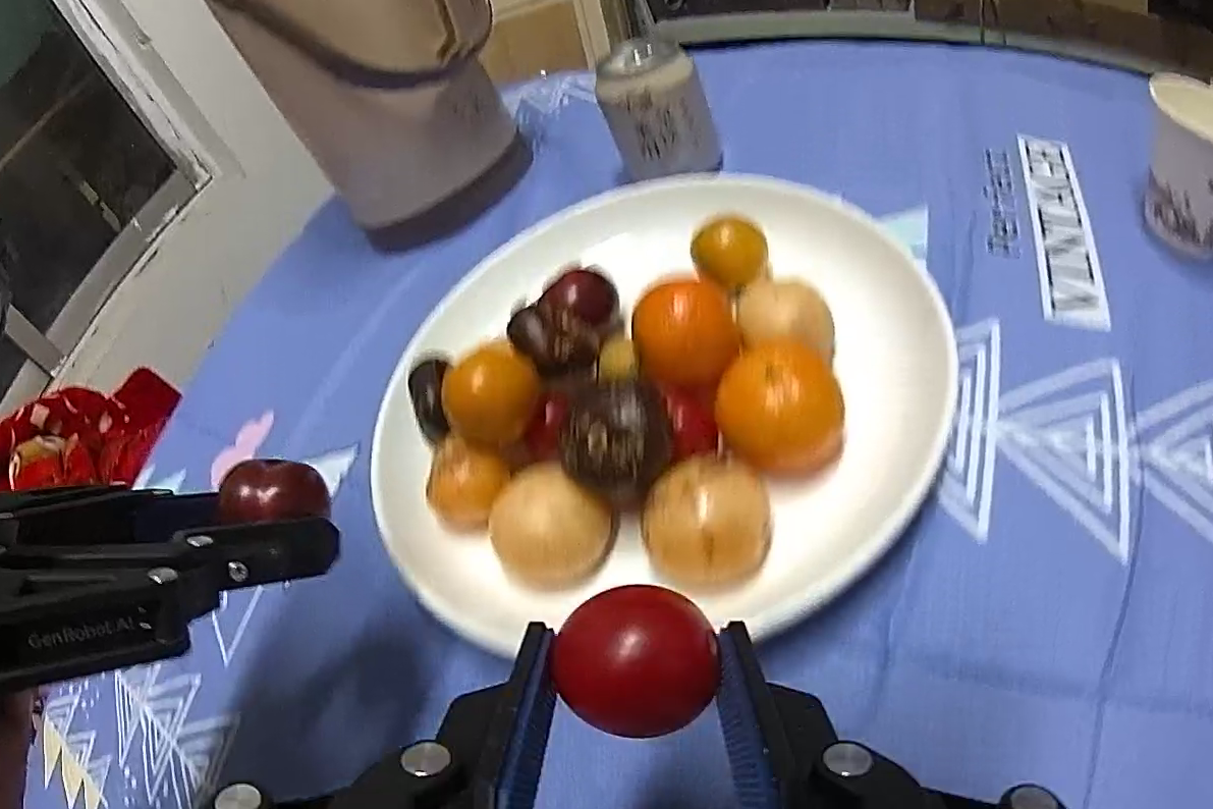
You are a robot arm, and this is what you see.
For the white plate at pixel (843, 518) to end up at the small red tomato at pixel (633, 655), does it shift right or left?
Left
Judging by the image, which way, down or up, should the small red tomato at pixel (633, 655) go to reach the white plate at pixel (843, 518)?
Up
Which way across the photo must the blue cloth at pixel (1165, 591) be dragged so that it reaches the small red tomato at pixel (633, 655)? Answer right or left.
Left
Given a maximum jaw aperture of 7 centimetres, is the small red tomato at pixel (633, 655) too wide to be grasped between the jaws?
No
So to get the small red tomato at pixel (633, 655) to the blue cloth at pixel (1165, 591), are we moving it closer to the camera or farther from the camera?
Farther
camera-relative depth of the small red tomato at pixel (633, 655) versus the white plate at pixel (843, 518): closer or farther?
Closer
